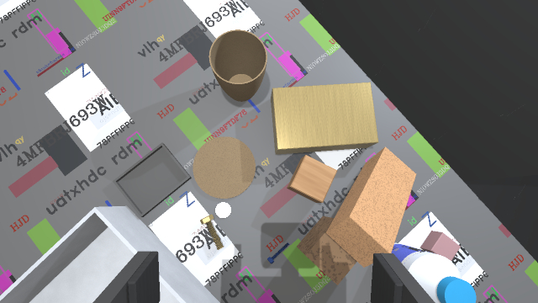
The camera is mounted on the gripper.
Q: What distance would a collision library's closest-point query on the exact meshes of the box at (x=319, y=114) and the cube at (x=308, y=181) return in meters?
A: approx. 0.009 m
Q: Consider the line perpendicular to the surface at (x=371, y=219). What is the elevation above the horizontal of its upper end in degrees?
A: approx. 52°
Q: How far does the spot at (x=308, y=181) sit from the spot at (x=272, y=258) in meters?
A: approx. 0.115 m
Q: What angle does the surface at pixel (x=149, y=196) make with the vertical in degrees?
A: approx. 90°
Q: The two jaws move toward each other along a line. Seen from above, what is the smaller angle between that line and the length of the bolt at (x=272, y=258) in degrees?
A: approx. 42°
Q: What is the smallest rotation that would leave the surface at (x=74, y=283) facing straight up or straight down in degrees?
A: approx. 0°
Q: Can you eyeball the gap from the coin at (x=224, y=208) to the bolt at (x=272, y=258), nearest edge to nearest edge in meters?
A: approx. 0.076 m
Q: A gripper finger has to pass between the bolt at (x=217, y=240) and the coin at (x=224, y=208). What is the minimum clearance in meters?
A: approx. 0.007 m
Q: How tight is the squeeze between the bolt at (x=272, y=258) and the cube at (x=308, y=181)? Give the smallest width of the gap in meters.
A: approx. 0.064 m
